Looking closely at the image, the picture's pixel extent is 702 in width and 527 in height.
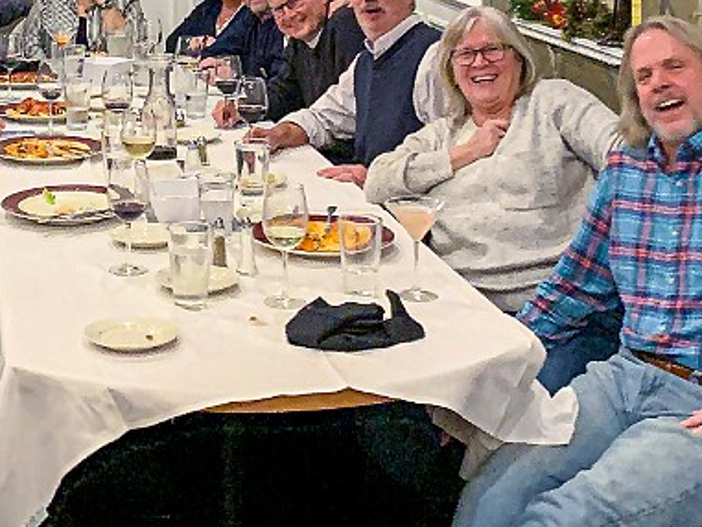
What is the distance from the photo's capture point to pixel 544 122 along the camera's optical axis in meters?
3.34

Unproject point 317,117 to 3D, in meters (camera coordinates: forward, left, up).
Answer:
(4.27, 0.09, 0.41)

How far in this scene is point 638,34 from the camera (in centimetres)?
281

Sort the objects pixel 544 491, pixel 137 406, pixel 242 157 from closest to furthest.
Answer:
pixel 137 406 → pixel 544 491 → pixel 242 157

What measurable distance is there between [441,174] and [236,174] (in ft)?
1.53

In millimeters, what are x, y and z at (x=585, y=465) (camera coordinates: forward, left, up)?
(2639, -395, -342)

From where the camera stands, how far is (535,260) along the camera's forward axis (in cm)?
326

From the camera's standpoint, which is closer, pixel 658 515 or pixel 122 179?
pixel 658 515

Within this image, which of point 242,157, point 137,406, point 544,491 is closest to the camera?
point 137,406

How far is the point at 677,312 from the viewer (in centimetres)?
271

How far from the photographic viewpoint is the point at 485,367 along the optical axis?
2242 mm

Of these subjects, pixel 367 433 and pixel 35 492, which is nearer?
pixel 35 492

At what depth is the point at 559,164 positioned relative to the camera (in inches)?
130

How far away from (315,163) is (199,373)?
5.43ft

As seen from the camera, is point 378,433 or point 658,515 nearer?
point 658,515

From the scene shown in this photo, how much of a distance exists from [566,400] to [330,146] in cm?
197

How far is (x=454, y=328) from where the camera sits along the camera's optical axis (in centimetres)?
238

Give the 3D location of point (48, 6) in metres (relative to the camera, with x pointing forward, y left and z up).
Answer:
(6.38, 1.27, 1.08)

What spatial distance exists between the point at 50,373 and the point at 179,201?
673mm

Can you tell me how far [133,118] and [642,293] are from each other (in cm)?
135

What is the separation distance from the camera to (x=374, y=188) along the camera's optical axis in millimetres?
3356

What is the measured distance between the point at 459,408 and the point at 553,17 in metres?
2.46

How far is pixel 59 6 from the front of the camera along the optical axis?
250 inches
